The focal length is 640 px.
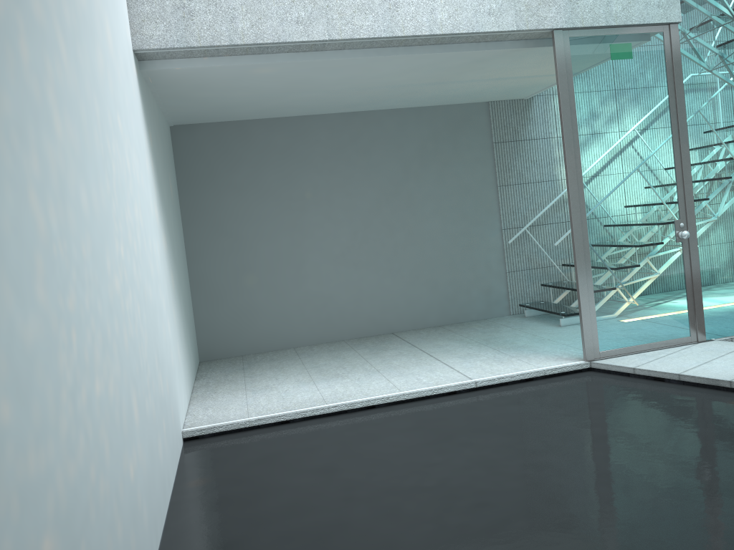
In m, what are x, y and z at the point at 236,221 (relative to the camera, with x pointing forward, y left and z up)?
(5.42, 1.12, 0.27)

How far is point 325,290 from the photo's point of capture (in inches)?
220

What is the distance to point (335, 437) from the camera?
3236 millimetres

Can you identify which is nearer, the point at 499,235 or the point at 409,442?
the point at 409,442

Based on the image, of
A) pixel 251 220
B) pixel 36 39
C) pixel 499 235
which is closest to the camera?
pixel 36 39

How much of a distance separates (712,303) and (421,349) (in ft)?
6.64

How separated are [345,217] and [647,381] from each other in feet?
9.48

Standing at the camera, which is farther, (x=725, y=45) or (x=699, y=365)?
(x=725, y=45)

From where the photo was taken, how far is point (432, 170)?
228 inches

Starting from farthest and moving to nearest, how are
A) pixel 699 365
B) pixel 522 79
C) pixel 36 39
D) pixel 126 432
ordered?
pixel 522 79
pixel 699 365
pixel 126 432
pixel 36 39

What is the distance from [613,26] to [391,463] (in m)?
2.95

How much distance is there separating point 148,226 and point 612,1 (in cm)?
305

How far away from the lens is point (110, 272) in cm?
199

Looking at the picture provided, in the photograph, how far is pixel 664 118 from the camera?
4.03m

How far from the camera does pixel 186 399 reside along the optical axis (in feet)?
12.7

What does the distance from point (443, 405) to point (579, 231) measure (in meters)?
1.37

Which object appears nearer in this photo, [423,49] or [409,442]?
[409,442]

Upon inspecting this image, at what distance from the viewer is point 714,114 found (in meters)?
4.10

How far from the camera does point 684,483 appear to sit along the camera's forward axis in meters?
2.30

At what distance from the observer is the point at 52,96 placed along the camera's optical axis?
155cm

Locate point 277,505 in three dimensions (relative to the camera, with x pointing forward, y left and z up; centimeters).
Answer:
(250, 35, -100)

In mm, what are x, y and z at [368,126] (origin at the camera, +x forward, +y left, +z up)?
(5647, -10, 1126)

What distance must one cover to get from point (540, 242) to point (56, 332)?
5.21 m
